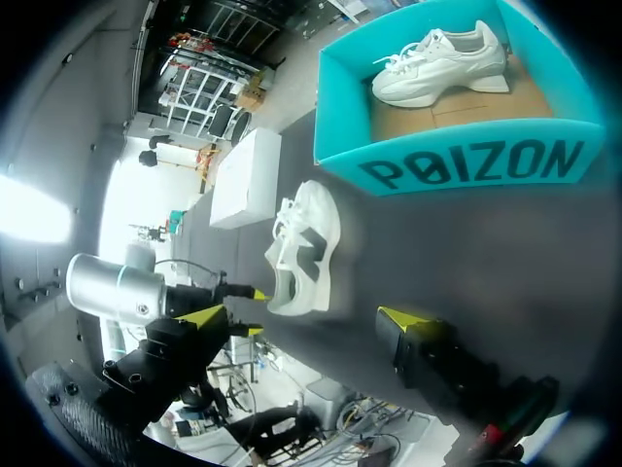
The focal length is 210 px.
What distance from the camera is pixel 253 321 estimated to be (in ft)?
2.168

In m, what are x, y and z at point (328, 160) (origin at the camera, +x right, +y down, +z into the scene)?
(0.029, -0.095, 0.243)

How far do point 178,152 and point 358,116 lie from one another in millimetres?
5093

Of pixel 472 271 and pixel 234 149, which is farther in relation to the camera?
pixel 234 149

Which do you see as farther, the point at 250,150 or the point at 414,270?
the point at 250,150

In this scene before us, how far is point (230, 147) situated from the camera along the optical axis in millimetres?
3522

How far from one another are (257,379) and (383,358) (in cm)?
243.9

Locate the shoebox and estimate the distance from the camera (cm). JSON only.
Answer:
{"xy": [466, 165], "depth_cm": 17.6}

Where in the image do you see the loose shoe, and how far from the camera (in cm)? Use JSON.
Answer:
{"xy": [305, 242], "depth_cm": 39.2}

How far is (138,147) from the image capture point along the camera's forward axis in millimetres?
3312

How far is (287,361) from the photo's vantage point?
1656mm

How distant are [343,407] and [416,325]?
1290 millimetres

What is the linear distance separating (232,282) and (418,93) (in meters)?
0.880

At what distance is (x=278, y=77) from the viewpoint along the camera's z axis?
2563mm

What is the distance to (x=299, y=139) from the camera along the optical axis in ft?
1.844

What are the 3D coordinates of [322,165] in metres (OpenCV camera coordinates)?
(0.023, -0.093, 0.262)

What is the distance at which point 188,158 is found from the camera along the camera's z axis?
13.526ft

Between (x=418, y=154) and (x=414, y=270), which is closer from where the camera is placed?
(x=418, y=154)

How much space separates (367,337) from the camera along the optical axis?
13.27 inches
